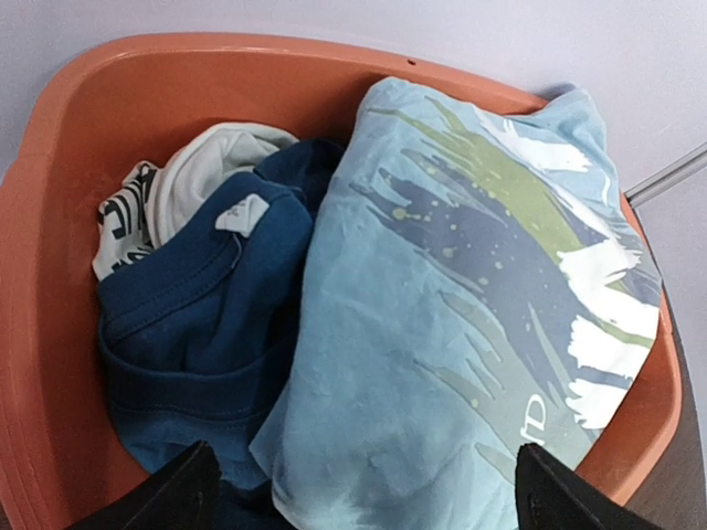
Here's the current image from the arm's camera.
<question>Pulling the clothing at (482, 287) to centre it in the picture: is the trailing edge its left or right side?</question>
<answer>right</answer>
<question>For a person standing where the camera is and facing the same way, which hand, left or right, is nearer to the clothing?</question>
<answer>right</answer>
<question>For someone being photographed and looking back at this camera, is the dark blue garment at (200, 319) on their right or left?</question>
<answer>right</answer>
<question>Should a planner that only sees the right half of the picture be able to grasp the dark blue garment at (200, 319)?</question>
<answer>no</answer>
